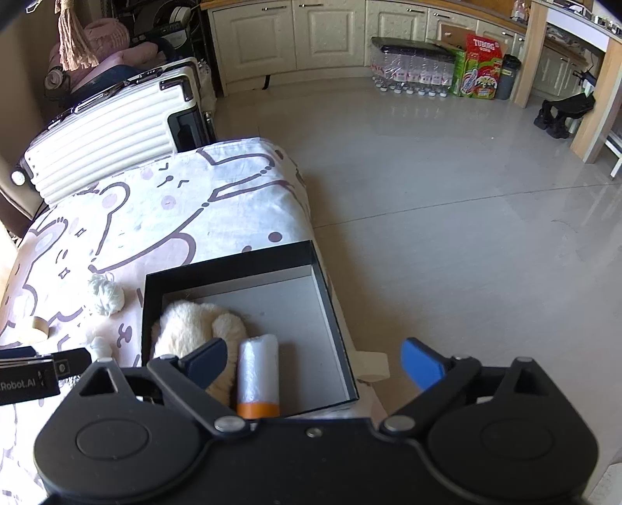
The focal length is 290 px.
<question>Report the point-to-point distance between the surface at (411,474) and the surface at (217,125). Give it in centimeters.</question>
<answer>118.9</answer>
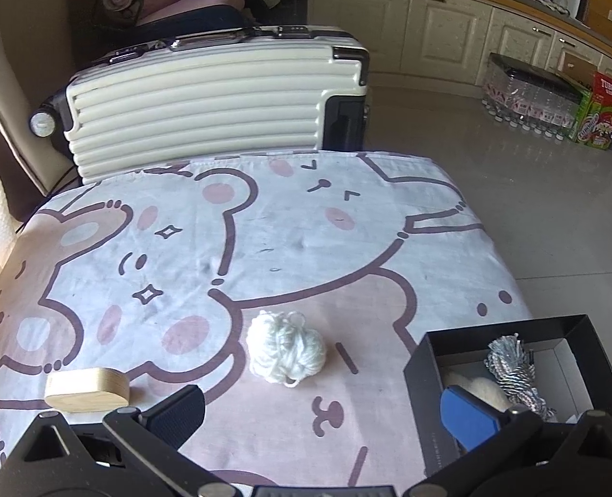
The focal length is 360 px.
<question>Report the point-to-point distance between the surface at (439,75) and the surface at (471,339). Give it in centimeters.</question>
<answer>133.8</answer>
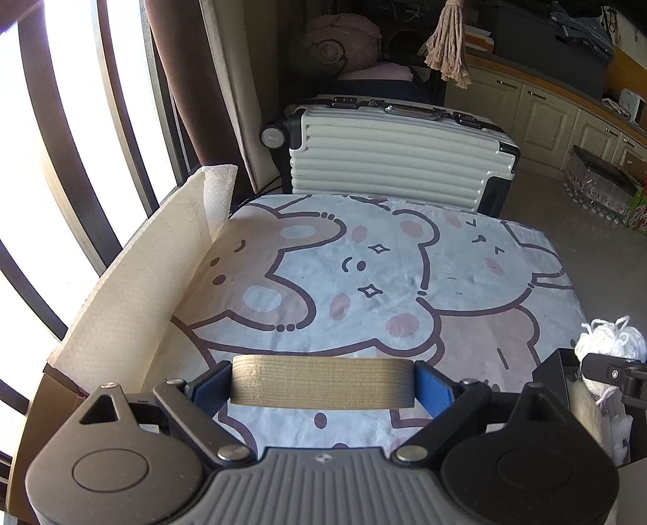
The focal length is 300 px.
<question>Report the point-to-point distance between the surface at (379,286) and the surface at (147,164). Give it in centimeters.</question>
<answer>48.8</answer>
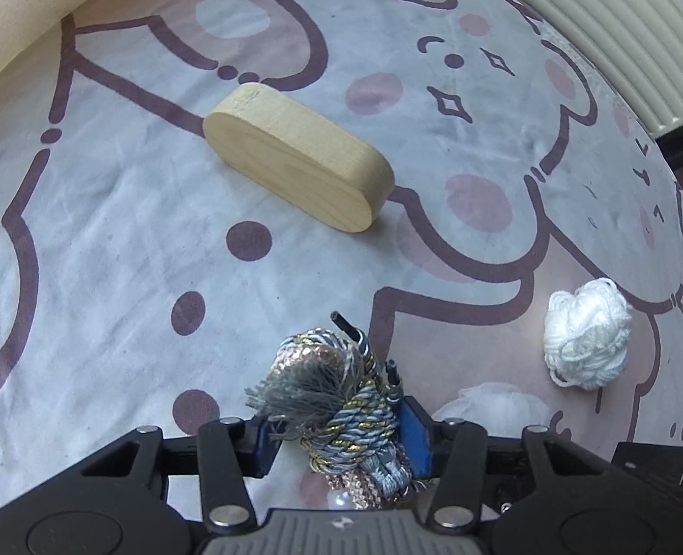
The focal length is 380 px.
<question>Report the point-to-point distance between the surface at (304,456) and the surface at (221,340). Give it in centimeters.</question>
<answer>6.3</answer>
